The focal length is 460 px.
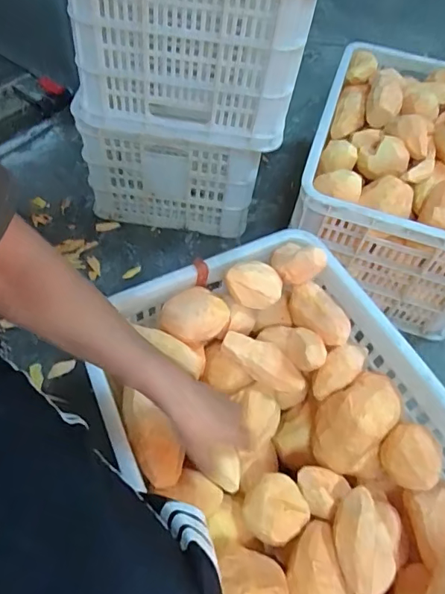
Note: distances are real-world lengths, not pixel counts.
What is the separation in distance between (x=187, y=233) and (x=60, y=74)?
2.118ft

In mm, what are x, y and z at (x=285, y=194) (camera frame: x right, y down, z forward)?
(153, -255, 1104)

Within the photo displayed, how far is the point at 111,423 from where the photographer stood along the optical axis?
52.4 centimetres

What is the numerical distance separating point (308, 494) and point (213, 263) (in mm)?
299

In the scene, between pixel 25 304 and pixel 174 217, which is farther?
pixel 174 217

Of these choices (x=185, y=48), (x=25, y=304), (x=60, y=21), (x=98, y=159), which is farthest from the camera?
(x=60, y=21)

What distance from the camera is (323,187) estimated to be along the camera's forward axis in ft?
2.367

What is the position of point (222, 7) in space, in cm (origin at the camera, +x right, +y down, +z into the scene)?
(0.1, -39.6, 57.8)

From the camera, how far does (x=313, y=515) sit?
0.570 m

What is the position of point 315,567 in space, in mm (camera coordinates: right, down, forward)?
(94, 272, 515)

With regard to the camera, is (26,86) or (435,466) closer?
(435,466)

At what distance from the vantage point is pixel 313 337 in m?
0.606

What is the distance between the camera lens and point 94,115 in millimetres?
720

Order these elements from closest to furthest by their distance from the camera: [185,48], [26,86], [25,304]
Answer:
1. [25,304]
2. [185,48]
3. [26,86]

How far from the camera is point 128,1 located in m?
0.561

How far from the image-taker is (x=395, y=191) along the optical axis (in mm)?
714

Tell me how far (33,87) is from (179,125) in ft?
2.399

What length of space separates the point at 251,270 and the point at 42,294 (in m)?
0.294

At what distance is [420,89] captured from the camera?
0.862 m

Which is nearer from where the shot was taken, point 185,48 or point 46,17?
point 185,48

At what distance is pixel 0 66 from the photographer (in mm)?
1244

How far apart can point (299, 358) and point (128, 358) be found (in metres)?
0.271

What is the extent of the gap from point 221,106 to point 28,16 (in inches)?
33.18
